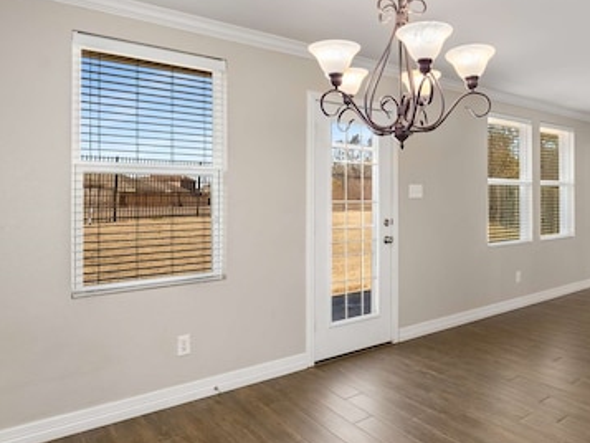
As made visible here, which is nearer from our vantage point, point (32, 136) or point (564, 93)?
point (32, 136)

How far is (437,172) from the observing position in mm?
4371

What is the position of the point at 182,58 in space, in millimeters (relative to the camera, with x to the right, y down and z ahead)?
(-703, -1068, 3130)

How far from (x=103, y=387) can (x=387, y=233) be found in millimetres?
2355

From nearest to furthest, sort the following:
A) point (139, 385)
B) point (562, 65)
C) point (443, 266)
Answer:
point (139, 385), point (562, 65), point (443, 266)

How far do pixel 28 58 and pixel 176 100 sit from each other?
781 millimetres

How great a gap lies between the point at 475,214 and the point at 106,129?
351 centimetres

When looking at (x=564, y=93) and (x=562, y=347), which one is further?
(x=564, y=93)

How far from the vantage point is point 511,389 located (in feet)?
9.95

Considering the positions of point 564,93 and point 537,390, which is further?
point 564,93

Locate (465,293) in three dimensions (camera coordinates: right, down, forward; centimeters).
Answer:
(178, 74, 464)

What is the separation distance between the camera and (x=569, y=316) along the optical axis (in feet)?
15.3

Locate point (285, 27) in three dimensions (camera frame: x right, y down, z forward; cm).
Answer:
(-5, -134, 318)

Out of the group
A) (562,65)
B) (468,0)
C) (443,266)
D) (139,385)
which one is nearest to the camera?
(468,0)

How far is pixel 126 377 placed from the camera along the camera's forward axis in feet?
10.0

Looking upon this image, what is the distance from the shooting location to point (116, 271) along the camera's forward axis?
3027 mm

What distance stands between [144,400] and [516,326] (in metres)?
3.39

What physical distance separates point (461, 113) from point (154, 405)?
3683 mm

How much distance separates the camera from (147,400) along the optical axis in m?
3.11

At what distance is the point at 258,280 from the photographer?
345 cm

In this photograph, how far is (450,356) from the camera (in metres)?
3.74

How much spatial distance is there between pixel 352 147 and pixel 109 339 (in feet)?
7.25

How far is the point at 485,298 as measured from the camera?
4.82 m
